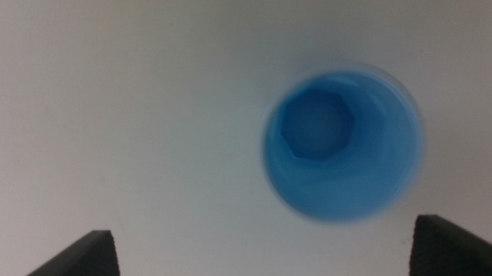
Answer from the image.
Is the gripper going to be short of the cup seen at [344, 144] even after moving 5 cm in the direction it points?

Yes.

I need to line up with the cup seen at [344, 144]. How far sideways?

Right by 5.5 cm.

